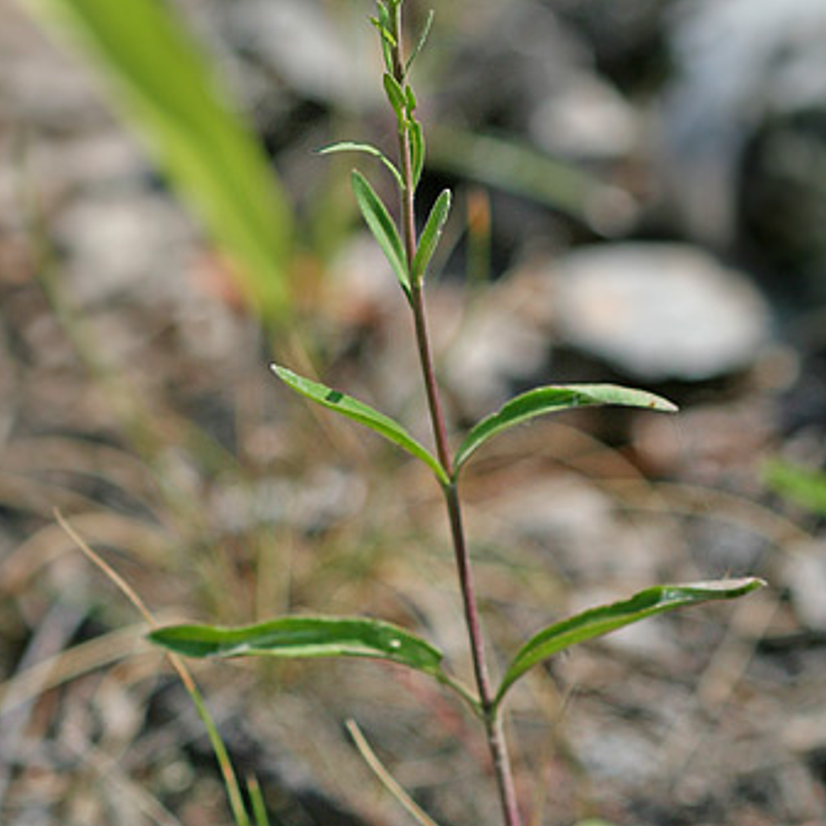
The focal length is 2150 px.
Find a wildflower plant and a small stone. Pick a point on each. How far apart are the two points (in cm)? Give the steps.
Wildflower plant: pixel (411, 247), depth ≈ 31.6 cm
Small stone: pixel (657, 310), depth ≈ 53.5 cm
Offset across the image ≈ 5.9 cm
Depth offset = 53.5 − 31.6 = 21.9 cm
Distance = √(offset across the image² + depth offset²) = √(5.9² + 21.9²) = 22.7 cm
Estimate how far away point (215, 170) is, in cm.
50.6
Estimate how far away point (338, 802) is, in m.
0.429
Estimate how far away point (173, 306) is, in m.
0.583
